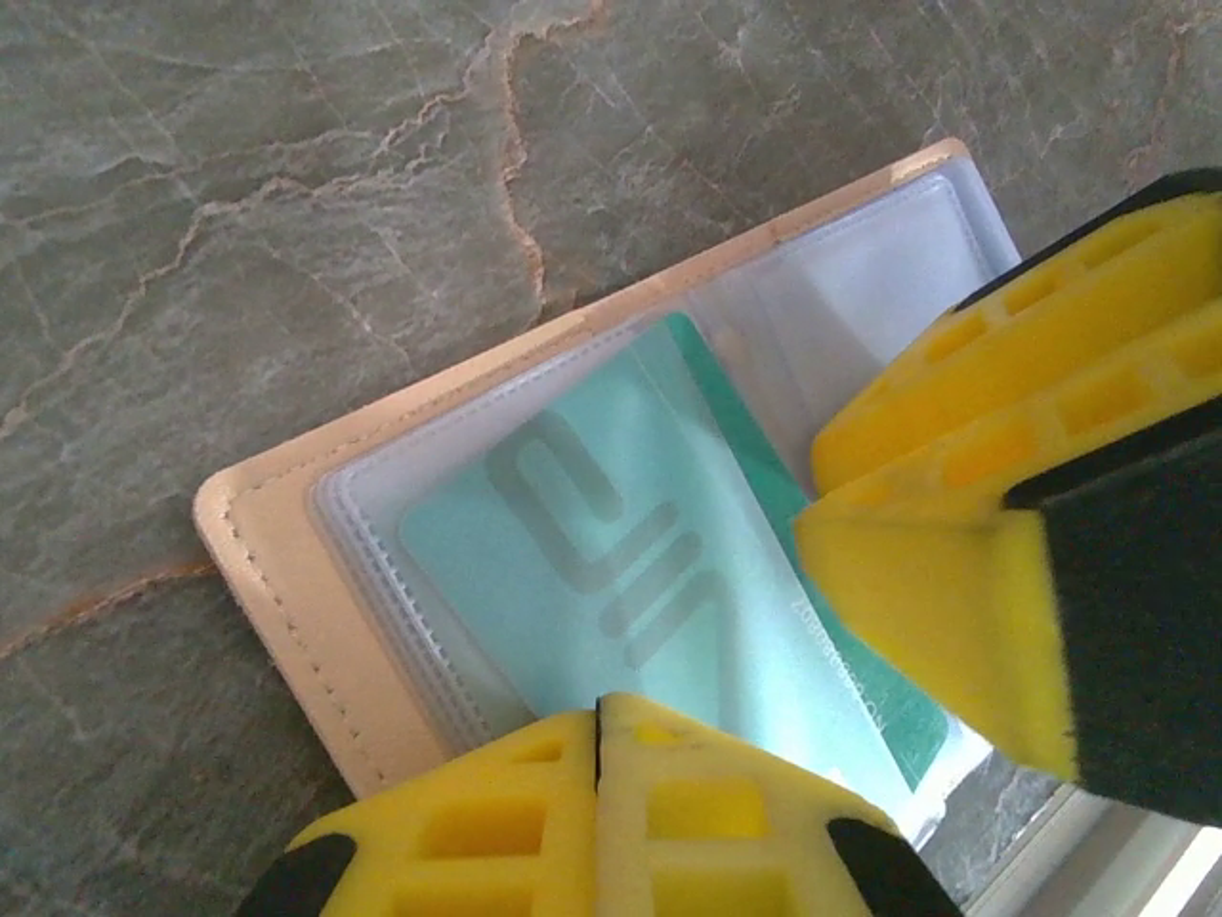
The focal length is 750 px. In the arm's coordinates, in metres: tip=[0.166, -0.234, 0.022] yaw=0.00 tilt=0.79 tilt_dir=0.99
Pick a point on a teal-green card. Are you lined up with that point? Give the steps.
Teal-green card: at (631, 574)
Going straight down, the gripper lands at: (565, 723)
Error right in the image ≈ 0.006 m
Error up in the image ≈ 0.020 m
Image right, in the arm's axes = (cos(yaw), sin(yaw)) = (cos(0.00), sin(0.00)) = (1.000, 0.000)
Image up, in the arm's axes = (-sin(yaw), cos(yaw)) = (0.000, 1.000)
Move = error right × image right + error up × image up = 0.006 × (1.000, 0.000) + 0.020 × (0.000, 1.000) = (0.006, 0.020) m
New position = tip + move = (0.166, -0.234) + (0.006, 0.020) = (0.172, -0.214) m
Distance to move = √(0.006² + 0.020²) = 0.021 m
Lined up (within 0.02 m)? 0.021 ≥ 0.02, so no
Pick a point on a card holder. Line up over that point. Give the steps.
Card holder: at (287, 574)
Going straight down, the gripper lands at: (565, 723)
Error right in the image ≈ -0.038 m
Error up in the image ≈ 0.020 m
Image right, in the arm's axes = (cos(yaw), sin(yaw)) = (cos(0.00), sin(0.00)) = (1.000, 0.000)
Image up, in the arm's axes = (-sin(yaw), cos(yaw)) = (0.000, 1.000)
Move = error right × image right + error up × image up = -0.038 × (1.000, 0.000) + 0.020 × (0.000, 1.000) = (-0.038, 0.020) m
New position = tip + move = (0.166, -0.234) + (-0.038, 0.020) = (0.128, -0.214) m
Distance to move = √((-0.038)² + 0.020²) = 0.043 m
Lined up before moving (within 0.02 m)? 0.043 ≥ 0.02, so no
